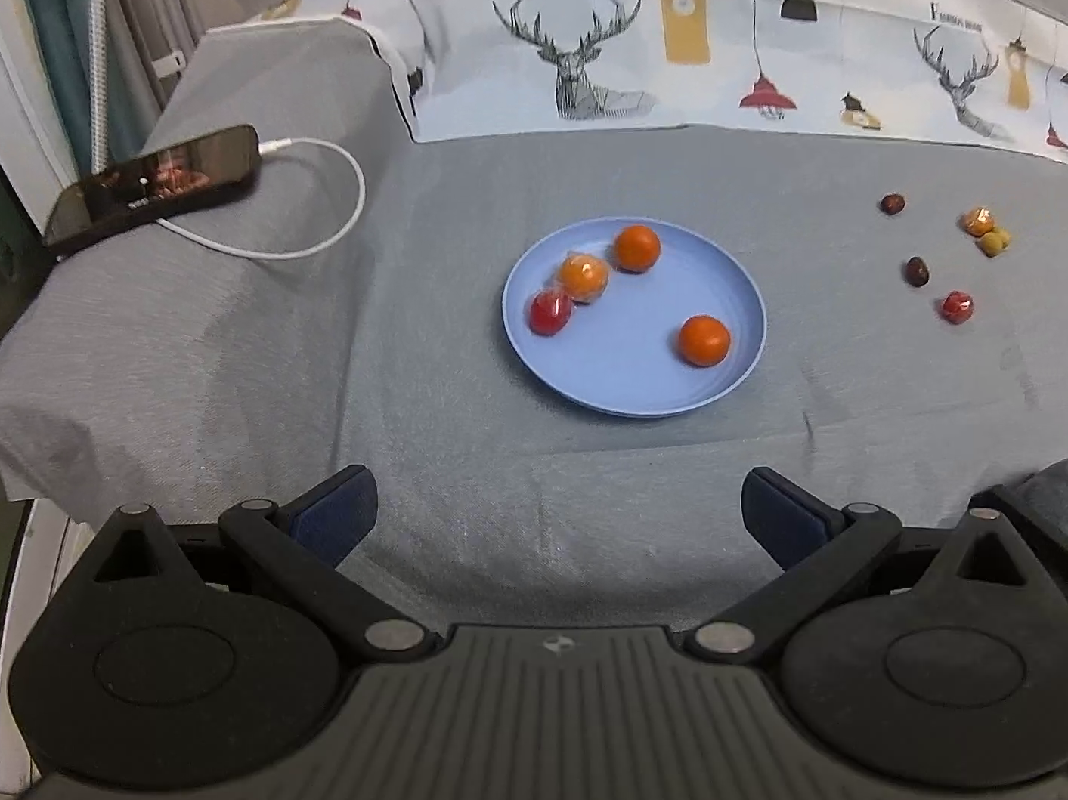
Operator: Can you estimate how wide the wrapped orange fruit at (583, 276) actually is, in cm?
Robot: 3.9
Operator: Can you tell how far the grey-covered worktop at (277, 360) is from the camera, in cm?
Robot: 29.9
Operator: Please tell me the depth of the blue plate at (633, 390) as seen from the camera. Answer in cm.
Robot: 39.7
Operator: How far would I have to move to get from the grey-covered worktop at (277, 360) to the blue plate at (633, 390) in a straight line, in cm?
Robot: 23.9
